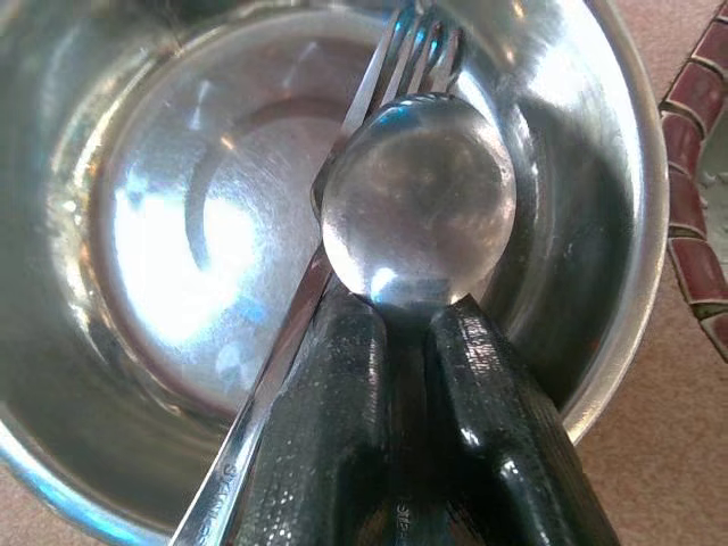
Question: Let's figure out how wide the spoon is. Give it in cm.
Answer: 3.4 cm

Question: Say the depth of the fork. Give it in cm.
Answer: 12.6 cm

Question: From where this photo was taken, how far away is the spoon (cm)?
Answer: 7.9 cm

